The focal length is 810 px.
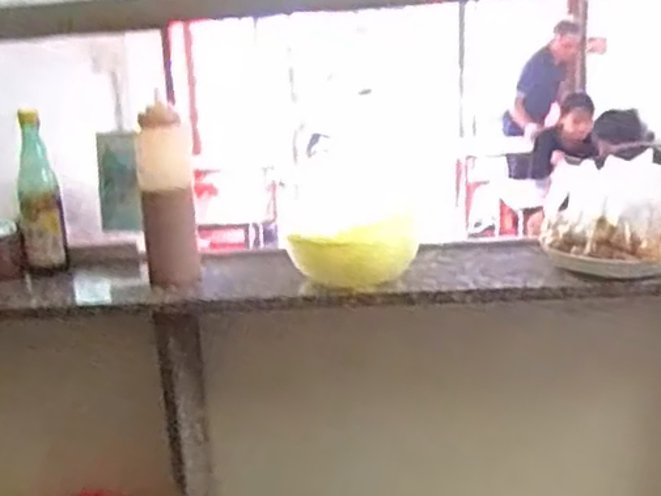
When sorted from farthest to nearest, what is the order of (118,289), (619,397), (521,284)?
(619,397) > (118,289) > (521,284)

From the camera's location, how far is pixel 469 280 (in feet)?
3.420

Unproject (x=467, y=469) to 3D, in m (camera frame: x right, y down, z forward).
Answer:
(0.226, 0.368, 1.374)

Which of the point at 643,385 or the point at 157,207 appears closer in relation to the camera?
the point at 157,207

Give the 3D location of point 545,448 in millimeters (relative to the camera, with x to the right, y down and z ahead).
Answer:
(350, 329, 1369)

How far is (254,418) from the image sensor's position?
1264 mm

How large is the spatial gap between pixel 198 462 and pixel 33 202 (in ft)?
1.528

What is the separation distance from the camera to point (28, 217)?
112.5 centimetres

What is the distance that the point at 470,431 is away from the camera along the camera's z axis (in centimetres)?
137.0

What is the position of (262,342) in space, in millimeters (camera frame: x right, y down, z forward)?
(-104, 143, 1223)

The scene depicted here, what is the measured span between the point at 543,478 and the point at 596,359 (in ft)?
0.713

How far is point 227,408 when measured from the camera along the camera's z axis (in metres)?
1.233

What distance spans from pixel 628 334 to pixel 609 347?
0.118 feet

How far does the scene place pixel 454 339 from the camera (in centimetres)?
133.7

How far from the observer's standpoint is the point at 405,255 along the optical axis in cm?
103.5

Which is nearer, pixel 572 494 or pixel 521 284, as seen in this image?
pixel 521 284

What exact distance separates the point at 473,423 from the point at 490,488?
114mm

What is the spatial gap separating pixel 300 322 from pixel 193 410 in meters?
0.210

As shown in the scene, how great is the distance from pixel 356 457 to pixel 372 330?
21.9cm

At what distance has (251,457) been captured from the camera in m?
1.277

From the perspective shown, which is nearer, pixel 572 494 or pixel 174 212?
pixel 174 212

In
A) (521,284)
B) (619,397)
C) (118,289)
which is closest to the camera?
(521,284)

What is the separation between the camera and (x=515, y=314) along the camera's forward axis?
1.335m
